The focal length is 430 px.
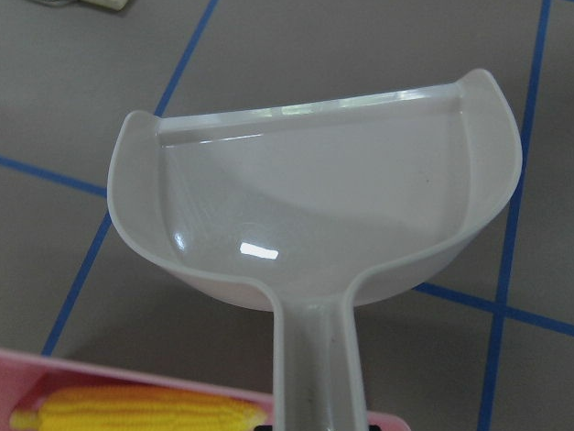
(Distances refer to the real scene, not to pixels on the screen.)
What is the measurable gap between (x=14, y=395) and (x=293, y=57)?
0.410 m

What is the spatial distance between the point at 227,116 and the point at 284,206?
73 millimetres

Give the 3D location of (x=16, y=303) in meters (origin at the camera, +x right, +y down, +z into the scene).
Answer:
(-0.245, 0.080, 0.384)

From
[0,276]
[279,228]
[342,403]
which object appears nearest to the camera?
[342,403]

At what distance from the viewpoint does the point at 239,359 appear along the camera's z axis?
0.351m

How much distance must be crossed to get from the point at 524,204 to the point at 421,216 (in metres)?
0.188

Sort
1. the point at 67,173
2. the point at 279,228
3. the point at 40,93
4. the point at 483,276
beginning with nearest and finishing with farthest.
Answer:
the point at 279,228 → the point at 483,276 → the point at 67,173 → the point at 40,93

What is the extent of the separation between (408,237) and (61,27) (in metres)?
0.483

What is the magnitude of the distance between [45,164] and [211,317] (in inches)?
9.47

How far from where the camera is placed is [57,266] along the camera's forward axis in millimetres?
395

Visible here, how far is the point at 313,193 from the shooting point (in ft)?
0.875

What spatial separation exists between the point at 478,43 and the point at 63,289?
47.9cm

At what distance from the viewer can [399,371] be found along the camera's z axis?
0.338m

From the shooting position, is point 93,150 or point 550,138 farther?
point 93,150

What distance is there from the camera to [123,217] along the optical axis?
0.730ft

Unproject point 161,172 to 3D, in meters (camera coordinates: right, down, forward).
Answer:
(-0.082, -0.028, 0.279)

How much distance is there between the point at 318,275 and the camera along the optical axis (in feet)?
0.804

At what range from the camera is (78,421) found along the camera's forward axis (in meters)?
0.317

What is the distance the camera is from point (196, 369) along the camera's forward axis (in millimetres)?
351

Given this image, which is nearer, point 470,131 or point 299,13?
point 470,131

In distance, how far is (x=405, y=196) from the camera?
25.8cm

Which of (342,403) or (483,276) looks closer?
(342,403)

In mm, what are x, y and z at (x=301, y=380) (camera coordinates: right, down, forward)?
(5, 58, 149)
